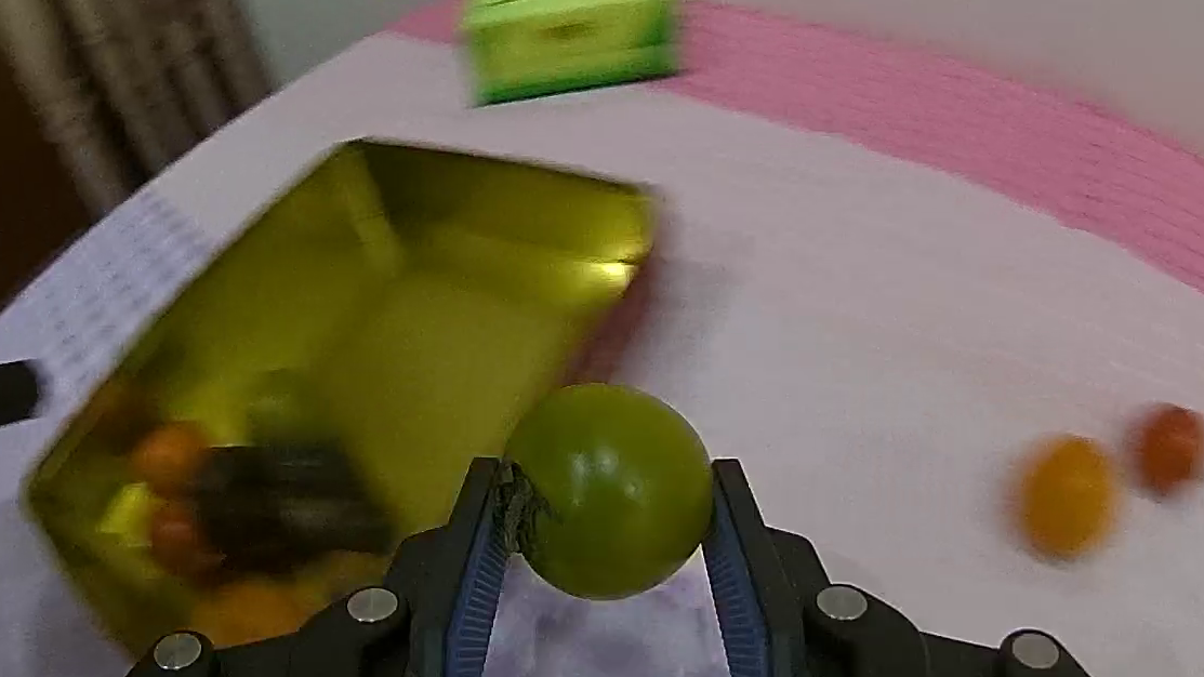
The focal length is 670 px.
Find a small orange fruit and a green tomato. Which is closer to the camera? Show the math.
Small orange fruit: pixel (1068, 491), depth ≈ 16.1 cm
Green tomato: pixel (617, 462), depth ≈ 9.9 cm
Depths: 9.9 < 16.1
Closer: green tomato
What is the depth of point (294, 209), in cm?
29.6
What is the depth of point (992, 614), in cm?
16.4
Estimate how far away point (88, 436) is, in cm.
21.1
